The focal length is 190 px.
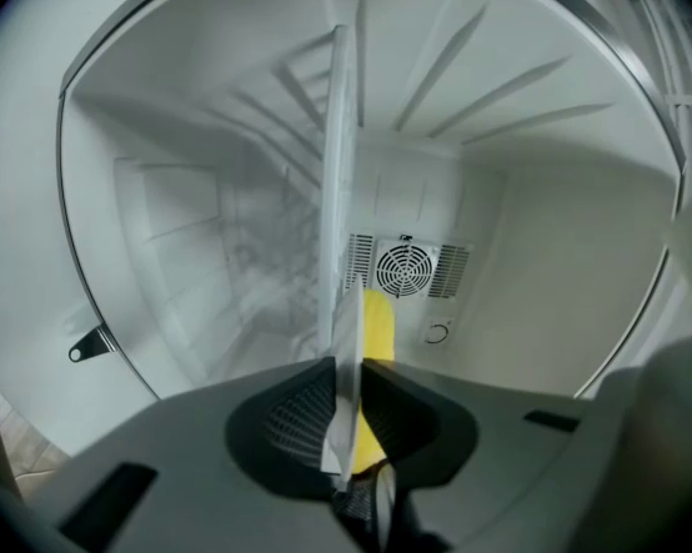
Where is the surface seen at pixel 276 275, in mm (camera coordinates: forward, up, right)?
(286, 1, -109)

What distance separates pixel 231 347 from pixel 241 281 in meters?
0.11

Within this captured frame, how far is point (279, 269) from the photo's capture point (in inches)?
11.04

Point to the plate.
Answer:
(340,224)

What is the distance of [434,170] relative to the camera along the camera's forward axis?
0.20m

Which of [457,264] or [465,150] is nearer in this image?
[465,150]

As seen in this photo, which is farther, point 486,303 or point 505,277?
point 486,303

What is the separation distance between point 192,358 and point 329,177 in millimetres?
254

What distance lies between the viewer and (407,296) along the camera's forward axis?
0.28 meters

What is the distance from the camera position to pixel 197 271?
7.37 inches

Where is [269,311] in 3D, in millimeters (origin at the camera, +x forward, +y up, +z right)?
(321, -63, -137)

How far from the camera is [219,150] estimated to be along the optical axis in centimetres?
16.9

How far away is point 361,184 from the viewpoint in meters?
0.22

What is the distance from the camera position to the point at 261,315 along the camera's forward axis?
1.067ft

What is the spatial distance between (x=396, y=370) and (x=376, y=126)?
0.22 meters

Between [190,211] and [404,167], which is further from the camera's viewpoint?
[404,167]

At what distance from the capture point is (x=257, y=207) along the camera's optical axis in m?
0.24

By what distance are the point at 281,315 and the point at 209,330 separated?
5.00 inches
